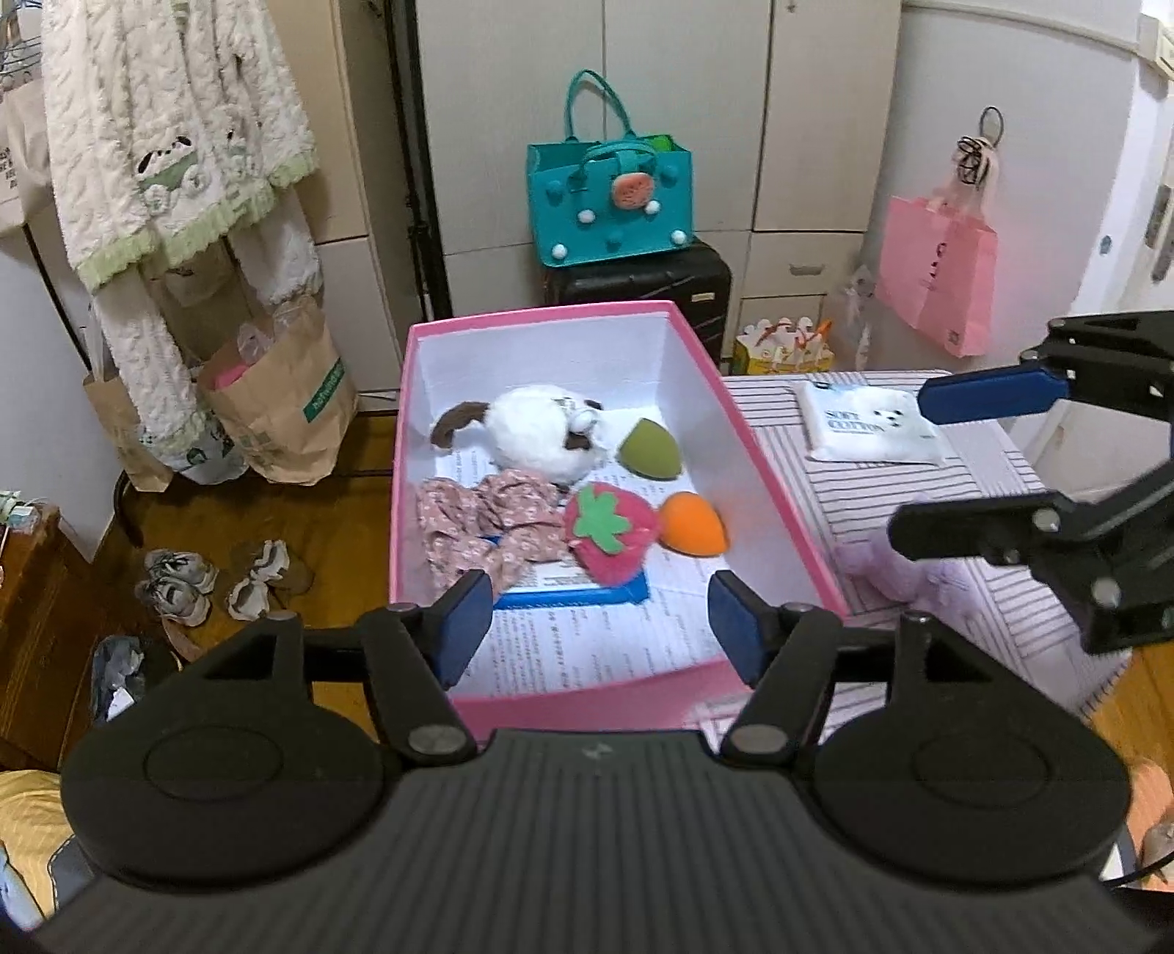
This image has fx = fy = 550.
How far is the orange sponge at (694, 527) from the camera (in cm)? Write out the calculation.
Actual span ≈ 4.4 cm
Edge pixels: (694, 493), (694, 557)
Apparent span = 557 - 493 = 64 px
Distance = focal length * actual span / apparent span = 550 * 4.4 / 64 = 37.8 cm
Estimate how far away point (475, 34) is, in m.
0.772
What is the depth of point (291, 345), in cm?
98.7
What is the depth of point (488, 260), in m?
1.114
